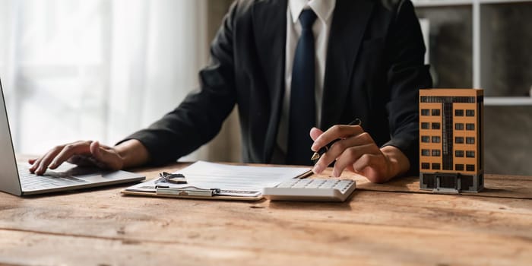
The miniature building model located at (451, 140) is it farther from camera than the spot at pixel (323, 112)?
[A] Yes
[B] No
[B] No
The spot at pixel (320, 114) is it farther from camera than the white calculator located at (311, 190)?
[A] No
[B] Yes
[B] Yes
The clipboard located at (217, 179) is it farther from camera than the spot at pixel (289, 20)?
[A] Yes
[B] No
[B] No
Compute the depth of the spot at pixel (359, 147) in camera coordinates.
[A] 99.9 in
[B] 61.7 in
[B] 61.7 in
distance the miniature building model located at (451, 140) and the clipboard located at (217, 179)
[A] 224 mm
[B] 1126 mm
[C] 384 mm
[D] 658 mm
[C] 384 mm
